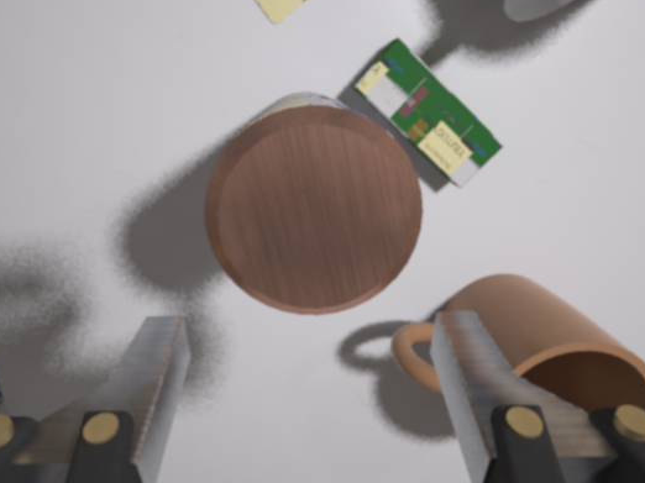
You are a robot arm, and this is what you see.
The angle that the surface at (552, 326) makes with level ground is 89 deg.
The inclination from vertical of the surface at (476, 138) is 90 deg.
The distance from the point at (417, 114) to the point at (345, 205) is 12.6cm.
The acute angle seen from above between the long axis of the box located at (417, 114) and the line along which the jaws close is 43 deg.
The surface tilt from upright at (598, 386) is 2 deg.
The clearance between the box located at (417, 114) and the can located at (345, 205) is 1.0cm.
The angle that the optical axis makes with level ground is 71 deg.
